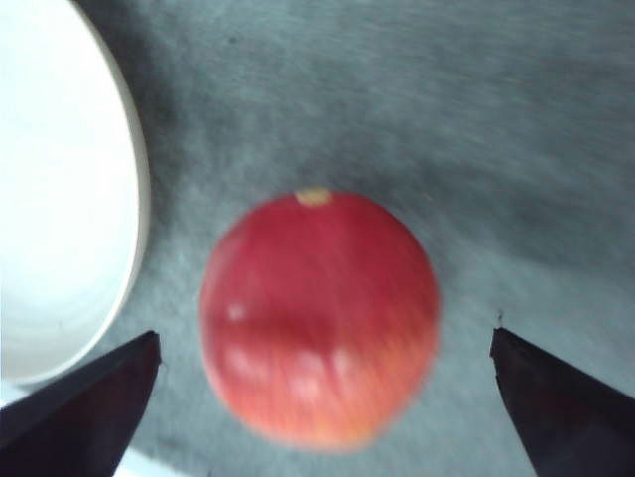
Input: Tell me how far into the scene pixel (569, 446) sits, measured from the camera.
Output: 0.086 m
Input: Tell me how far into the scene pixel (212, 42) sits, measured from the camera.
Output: 0.182 m
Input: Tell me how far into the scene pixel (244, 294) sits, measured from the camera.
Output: 0.119 m
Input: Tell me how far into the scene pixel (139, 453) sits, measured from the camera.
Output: 0.238 m
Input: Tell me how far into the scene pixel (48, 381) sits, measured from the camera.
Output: 0.246 m
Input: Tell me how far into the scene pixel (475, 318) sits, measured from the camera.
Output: 0.174 m
